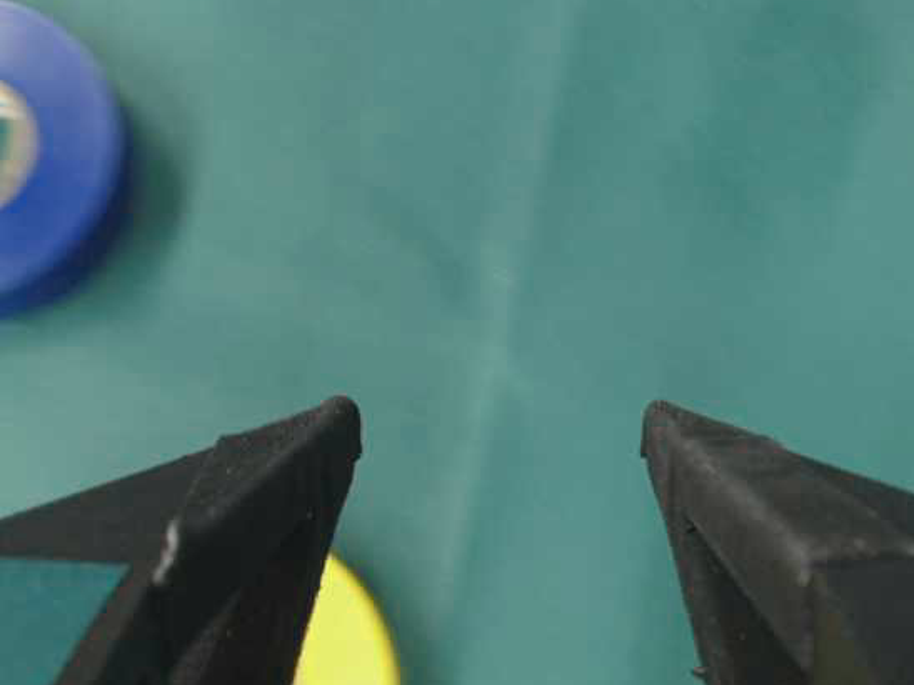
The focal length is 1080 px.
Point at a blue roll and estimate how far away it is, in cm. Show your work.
Position in the image: (60, 124)
Opposite edges: (61, 29), (61, 294)
Apparent span = 294 − 29 = 265 px
Actual span ≈ 6.0 cm
Depth = focal length × actual span ÷ apparent span = 1080 × 6.0 ÷ 265 = 24.5 cm
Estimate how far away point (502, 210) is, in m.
0.263
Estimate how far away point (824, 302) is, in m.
0.260
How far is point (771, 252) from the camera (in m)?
0.262
